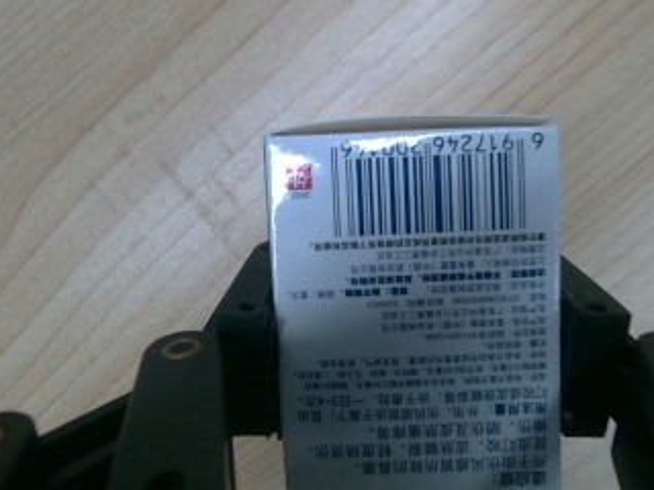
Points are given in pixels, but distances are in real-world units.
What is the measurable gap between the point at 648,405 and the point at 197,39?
12.5cm

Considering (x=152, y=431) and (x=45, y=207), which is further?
(x=45, y=207)

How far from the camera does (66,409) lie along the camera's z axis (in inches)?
5.40

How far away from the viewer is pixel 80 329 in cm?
13.3

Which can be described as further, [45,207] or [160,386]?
[45,207]

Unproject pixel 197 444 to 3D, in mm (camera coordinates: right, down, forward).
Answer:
(-15, 23, 52)

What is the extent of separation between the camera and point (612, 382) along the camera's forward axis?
7.0 cm

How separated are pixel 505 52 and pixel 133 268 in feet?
0.382

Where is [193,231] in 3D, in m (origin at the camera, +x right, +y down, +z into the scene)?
(-0.037, -0.004, 0.126)

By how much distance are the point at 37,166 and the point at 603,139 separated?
15.4 centimetres

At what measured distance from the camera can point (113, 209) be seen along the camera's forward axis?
12.8 centimetres

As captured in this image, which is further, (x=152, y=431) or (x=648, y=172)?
(x=648, y=172)

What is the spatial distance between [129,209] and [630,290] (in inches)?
5.47

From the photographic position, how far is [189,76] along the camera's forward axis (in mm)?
120

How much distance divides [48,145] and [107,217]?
0.083ft

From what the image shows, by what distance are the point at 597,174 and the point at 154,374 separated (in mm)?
113

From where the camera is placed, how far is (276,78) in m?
0.118

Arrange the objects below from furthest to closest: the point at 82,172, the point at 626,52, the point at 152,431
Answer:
the point at 82,172 → the point at 626,52 → the point at 152,431

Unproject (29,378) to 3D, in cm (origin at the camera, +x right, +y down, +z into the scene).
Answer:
(-8.9, 4.0, 13.7)

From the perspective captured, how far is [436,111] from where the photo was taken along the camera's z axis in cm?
11.4

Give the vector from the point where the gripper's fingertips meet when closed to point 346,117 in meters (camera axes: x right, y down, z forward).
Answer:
(-0.011, -0.041, 0.004)

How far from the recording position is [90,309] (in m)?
0.132

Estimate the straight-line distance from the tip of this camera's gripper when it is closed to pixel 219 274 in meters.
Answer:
0.048

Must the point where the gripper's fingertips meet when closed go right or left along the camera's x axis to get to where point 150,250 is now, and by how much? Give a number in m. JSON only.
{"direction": "left", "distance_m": 0.066}

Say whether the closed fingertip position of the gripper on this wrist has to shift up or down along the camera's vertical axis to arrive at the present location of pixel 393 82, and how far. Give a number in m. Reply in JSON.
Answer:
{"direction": "up", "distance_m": 0.050}

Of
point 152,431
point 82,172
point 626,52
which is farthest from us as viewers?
point 82,172

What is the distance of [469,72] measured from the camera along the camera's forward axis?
0.112 metres
